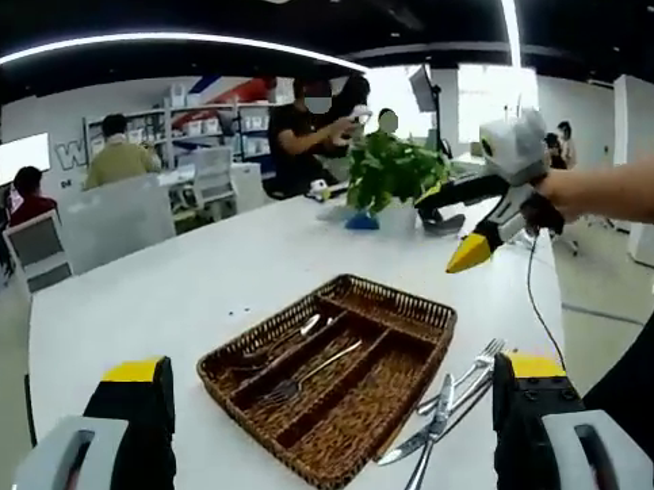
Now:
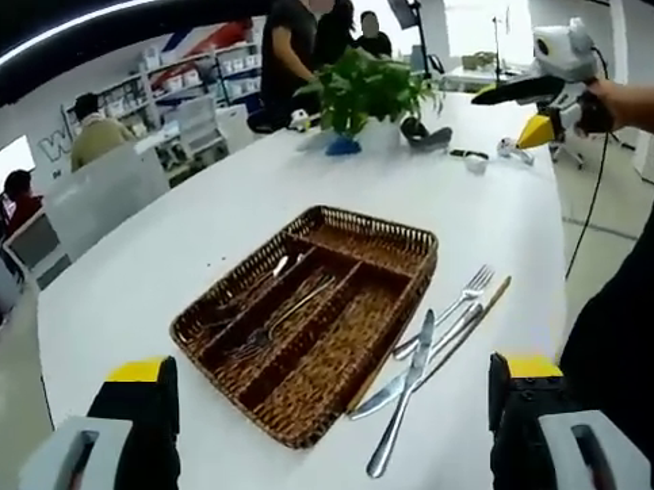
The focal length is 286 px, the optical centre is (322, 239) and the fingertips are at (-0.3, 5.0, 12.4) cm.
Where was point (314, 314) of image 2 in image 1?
[346, 373]
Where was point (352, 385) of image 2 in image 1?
[380, 436]
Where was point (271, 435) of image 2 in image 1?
[301, 476]
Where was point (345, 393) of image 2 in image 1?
[374, 442]
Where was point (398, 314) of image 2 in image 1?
[424, 376]
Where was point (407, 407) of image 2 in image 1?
[430, 456]
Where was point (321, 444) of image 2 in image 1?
[351, 486]
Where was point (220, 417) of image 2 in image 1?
[248, 455]
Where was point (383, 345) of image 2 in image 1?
[408, 403]
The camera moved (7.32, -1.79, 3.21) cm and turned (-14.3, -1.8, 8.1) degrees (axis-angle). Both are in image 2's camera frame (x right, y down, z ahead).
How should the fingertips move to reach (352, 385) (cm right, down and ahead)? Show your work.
Match in image 1: (380, 436)
Lens distortion: too large to triangulate
Depth by eye ≈ 27.3 cm
Right of the camera ≈ 3.1 cm
Down from the camera ≈ 15.4 cm
From the fingertips = (right, down, depth) - fingertips = (3.1, 15.4, 27.3) - (-0.3, 5.0, 12.4) = (3.4, 10.4, 14.9) cm
If I closed now, would that point be between the fingertips? no
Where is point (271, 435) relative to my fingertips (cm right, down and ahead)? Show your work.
Match in image 1: (301, 476)
Lens distortion: too large to triangulate
Depth by eye ≈ 22.4 cm
Right of the camera ≈ -4.9 cm
Down from the camera ≈ 18.8 cm
From the fingertips = (right, down, depth) - fingertips = (-4.9, 18.8, 22.4) - (-0.3, 5.0, 12.4) = (-4.6, 13.8, 10.0) cm
If I closed now, would that point be between the fingertips? no
